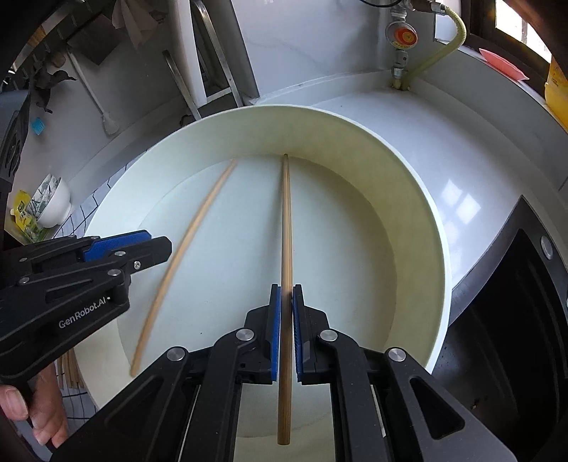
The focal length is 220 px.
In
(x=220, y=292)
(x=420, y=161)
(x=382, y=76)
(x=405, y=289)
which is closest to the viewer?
(x=405, y=289)

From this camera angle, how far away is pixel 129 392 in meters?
0.042

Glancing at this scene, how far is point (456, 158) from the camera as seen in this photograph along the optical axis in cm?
21.4

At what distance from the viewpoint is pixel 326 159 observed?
0.627 ft

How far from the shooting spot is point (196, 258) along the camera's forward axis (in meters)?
0.177

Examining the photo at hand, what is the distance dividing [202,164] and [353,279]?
0.654 ft

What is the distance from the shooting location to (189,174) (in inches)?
8.96

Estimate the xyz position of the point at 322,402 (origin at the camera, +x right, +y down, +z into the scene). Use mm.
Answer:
(24, 102, 111)

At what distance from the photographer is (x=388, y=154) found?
12.7cm

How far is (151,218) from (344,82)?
363 mm

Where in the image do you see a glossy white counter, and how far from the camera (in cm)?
(462, 160), 21.1 cm

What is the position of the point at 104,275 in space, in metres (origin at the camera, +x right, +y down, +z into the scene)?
(-0.082, 0.015, 0.073)

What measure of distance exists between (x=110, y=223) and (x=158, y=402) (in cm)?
20.9

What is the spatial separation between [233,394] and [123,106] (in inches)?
23.09

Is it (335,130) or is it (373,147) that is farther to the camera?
(335,130)

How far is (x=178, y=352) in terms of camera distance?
6.4 cm

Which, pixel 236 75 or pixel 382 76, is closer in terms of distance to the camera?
pixel 236 75

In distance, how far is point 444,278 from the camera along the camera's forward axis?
8.3 cm
